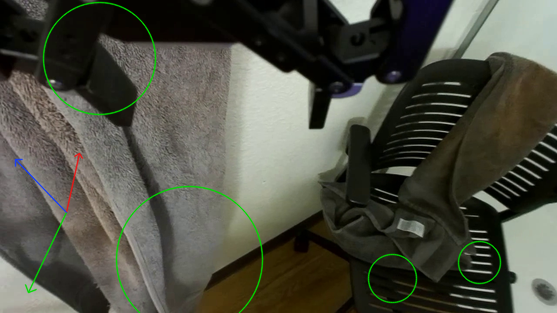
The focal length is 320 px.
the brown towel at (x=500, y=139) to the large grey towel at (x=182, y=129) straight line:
759 mm
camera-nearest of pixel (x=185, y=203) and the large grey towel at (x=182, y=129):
The large grey towel at (x=182, y=129)
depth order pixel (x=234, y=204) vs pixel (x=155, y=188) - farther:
Pixel (x=234, y=204)
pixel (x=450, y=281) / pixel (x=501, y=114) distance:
461 mm
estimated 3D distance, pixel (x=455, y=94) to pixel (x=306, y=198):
587 mm
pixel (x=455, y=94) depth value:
770 mm
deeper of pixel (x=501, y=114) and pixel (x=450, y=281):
Pixel (x=450, y=281)
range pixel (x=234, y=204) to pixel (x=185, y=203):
439 mm
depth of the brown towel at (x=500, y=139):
768 mm
